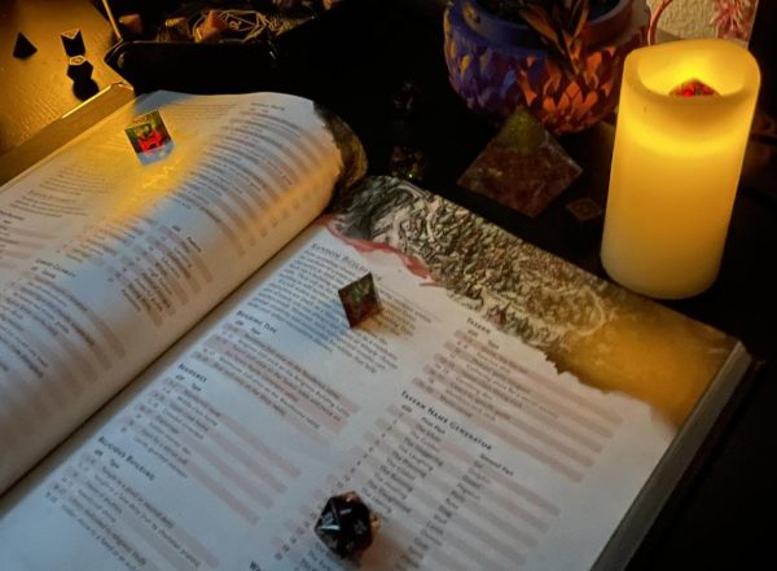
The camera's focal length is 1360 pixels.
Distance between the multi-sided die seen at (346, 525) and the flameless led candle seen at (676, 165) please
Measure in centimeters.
21

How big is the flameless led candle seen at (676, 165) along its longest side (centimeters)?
11

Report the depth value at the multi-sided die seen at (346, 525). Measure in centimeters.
54

